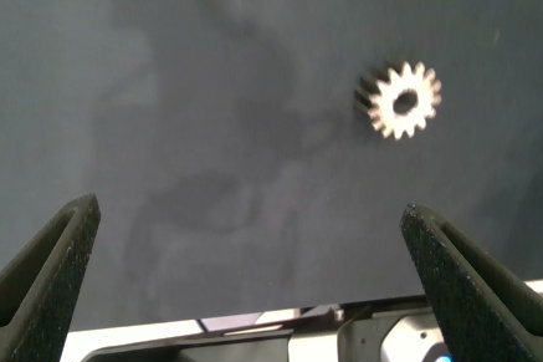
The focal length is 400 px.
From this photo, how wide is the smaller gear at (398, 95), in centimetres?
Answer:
4.3 cm
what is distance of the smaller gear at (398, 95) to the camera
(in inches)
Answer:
9.4 in
